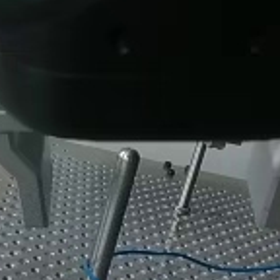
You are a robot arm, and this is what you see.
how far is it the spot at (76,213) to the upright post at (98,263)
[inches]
10.9 inches
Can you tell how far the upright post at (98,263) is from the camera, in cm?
31.1 centimetres
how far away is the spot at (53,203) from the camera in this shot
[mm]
589 millimetres
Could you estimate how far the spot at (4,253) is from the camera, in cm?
47.2 centimetres
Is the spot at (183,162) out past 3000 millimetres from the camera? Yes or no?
No
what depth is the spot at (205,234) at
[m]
0.617 metres
